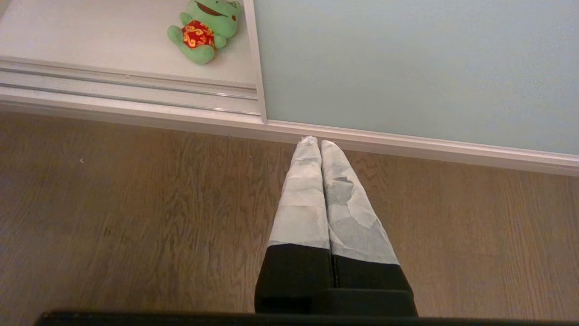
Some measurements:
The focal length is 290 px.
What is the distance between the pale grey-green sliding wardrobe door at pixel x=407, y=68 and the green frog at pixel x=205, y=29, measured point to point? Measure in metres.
0.450
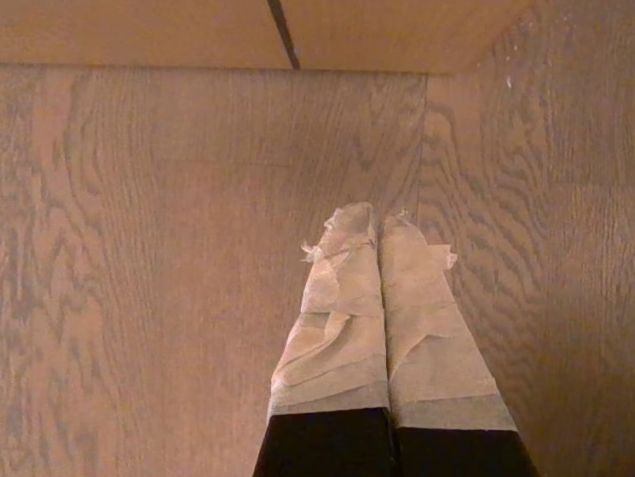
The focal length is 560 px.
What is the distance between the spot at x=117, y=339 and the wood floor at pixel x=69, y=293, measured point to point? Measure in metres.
0.067
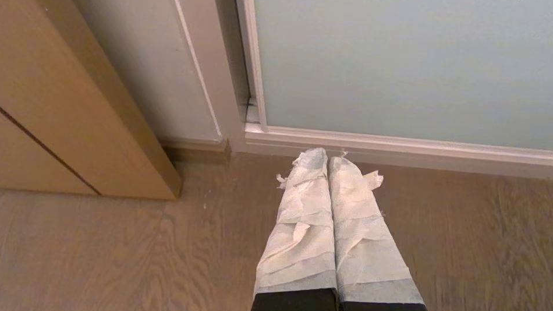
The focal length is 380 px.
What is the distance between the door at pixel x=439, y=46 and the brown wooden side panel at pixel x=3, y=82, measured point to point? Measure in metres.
0.537
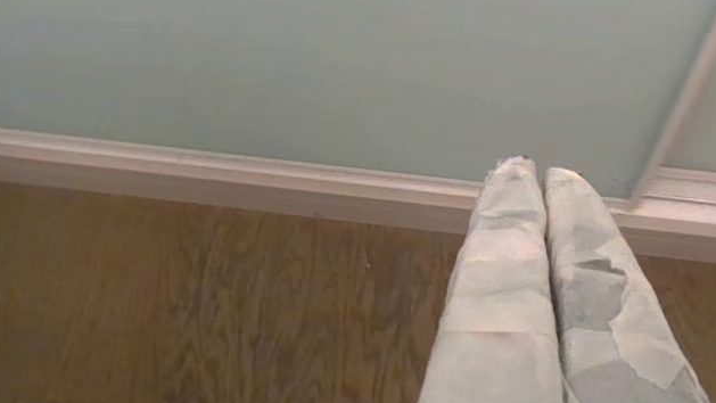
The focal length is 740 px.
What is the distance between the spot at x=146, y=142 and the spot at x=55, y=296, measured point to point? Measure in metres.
0.177
